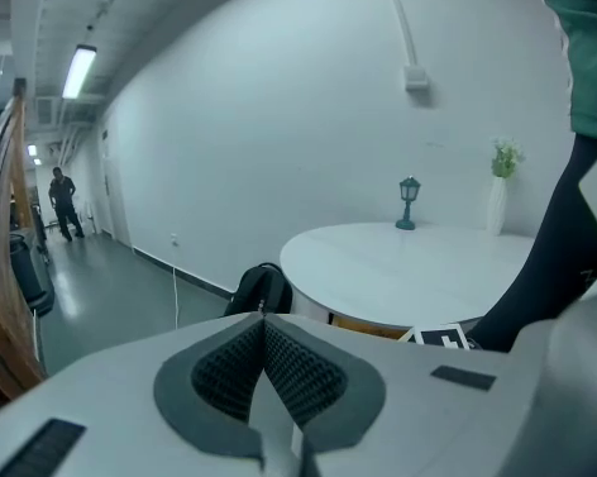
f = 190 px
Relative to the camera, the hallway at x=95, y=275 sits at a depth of 4.6 ft.
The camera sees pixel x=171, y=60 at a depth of 3.0 ft.
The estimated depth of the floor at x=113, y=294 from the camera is 4.0 ft.
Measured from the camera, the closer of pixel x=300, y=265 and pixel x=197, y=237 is pixel x=300, y=265.
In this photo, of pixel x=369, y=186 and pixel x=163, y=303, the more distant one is pixel x=163, y=303.
